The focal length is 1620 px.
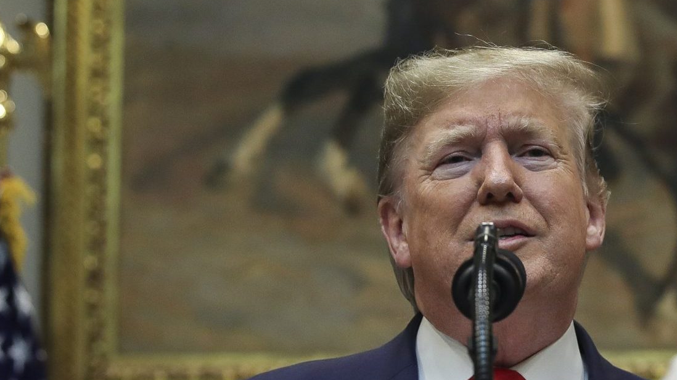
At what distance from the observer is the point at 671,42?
653cm

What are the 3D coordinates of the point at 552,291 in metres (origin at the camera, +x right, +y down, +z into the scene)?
(0.33, 0.15, 2.45)

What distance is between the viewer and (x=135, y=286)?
6.63 meters

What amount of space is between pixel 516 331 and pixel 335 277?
4.10 meters

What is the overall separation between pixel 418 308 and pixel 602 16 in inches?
163

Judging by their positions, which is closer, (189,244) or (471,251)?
(471,251)

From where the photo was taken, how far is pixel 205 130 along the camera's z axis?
672 cm

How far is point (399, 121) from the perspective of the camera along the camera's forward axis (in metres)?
2.68

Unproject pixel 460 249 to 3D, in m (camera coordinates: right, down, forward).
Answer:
(0.18, 0.09, 2.43)

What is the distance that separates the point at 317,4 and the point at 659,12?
1.40 meters

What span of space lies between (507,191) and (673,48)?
14.0 feet

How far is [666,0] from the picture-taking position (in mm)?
6552

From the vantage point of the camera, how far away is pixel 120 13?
22.3 feet

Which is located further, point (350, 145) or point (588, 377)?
point (350, 145)

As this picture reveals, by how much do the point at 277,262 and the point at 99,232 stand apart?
0.73 m

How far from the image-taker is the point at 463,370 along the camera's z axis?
2.45 metres

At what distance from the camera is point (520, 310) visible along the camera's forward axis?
245cm

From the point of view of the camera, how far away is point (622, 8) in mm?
6552

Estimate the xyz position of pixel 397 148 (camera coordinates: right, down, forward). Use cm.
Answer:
(10, -7, 269)

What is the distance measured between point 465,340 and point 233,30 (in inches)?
175

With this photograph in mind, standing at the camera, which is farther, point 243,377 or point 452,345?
point 243,377
